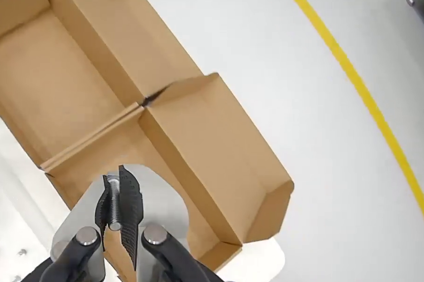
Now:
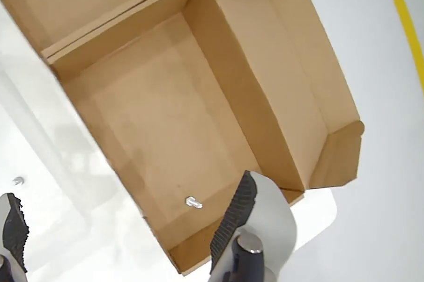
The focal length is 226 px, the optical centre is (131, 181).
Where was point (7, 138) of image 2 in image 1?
[14, 220]
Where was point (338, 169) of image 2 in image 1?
[267, 224]
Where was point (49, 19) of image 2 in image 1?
[46, 136]
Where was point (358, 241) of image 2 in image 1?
[349, 275]
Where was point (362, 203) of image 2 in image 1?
[344, 237]
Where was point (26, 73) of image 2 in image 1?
[29, 173]
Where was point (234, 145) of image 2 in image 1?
[187, 211]
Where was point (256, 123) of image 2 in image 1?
[198, 195]
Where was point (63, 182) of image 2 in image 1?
hidden
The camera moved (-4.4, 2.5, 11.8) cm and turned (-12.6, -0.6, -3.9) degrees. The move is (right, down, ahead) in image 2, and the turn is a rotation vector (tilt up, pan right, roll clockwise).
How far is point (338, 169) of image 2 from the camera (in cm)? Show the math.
Same point in image 1: (267, 224)
Lens distortion: too large to triangulate
Depth ≈ 31.1 cm
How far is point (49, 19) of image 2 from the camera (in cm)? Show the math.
Same point in image 1: (46, 136)
Lens distortion: too large to triangulate
Depth ≈ 29.8 cm
